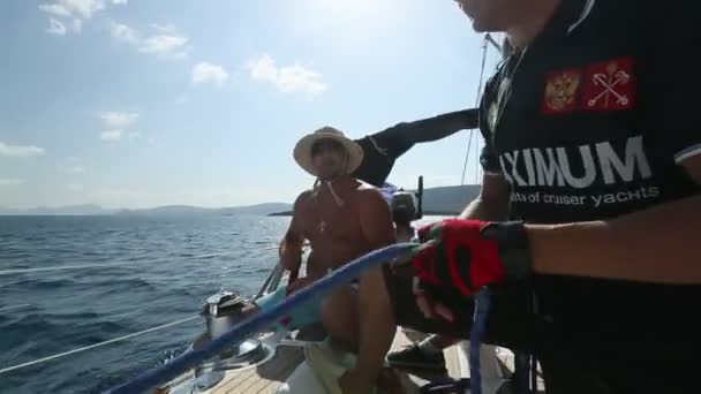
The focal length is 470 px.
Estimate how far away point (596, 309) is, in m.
0.965
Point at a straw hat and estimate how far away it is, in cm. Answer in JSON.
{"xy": [326, 135], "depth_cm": 204.7}
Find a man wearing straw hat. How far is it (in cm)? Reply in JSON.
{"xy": [330, 221], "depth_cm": 201.0}
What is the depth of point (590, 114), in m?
0.900
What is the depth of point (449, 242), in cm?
88.7
